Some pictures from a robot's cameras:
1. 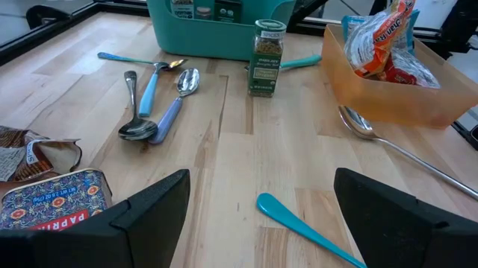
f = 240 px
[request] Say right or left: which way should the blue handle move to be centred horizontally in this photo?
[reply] Right
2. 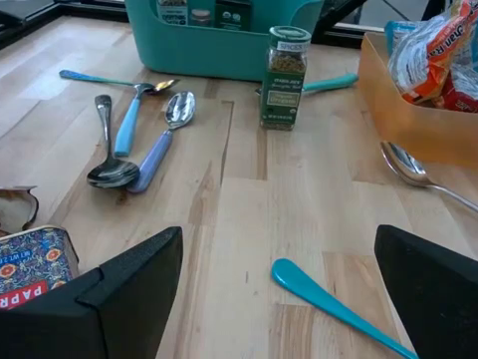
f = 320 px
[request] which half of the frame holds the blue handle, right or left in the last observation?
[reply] Left
